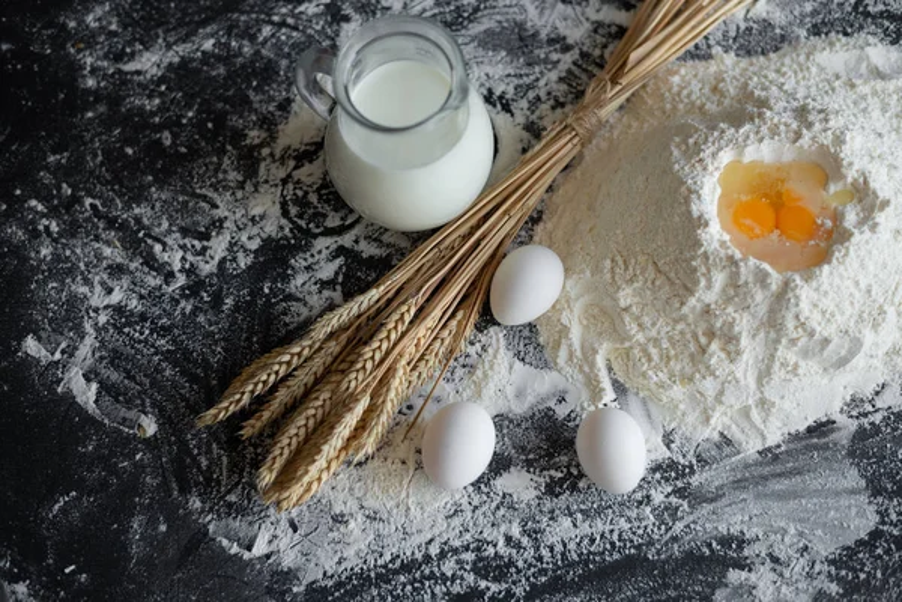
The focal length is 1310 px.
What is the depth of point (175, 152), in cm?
91.0
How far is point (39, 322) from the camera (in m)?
0.894
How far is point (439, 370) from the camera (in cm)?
87.2
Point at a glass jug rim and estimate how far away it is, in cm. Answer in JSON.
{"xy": [396, 30], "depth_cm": 78.0}
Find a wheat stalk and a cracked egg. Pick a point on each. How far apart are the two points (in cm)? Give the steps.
Wheat stalk: at (286, 358), depth ≈ 82.7 cm
Cracked egg: at (779, 211), depth ≈ 81.5 cm
Difference in the image plane ≈ 32.1 cm
Depth difference = 82.7 - 81.5 = 1.2 cm
Total distance = √(difference in the image plane² + depth difference²) = √(32.1² + 1.2²) = 32.1 cm
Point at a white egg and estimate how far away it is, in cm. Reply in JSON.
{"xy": [457, 444], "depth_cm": 81.8}
